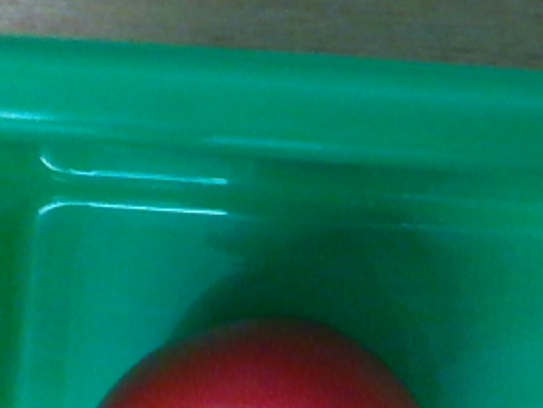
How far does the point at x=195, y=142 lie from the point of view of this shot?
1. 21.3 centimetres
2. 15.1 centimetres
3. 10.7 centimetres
2. 15.1 centimetres
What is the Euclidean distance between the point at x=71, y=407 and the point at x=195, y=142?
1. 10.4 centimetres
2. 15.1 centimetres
2. 15.1 centimetres
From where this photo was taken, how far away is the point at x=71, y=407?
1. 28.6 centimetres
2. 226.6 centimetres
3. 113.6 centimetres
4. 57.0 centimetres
1. 28.6 centimetres
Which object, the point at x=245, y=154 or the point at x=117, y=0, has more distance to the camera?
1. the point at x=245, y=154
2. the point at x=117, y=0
2. the point at x=117, y=0
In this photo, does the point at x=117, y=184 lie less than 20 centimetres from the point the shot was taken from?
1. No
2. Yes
1. No
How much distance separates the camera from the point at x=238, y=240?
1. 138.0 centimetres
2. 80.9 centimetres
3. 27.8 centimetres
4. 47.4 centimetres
3. 27.8 centimetres
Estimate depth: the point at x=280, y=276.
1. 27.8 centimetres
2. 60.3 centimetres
1. 27.8 centimetres
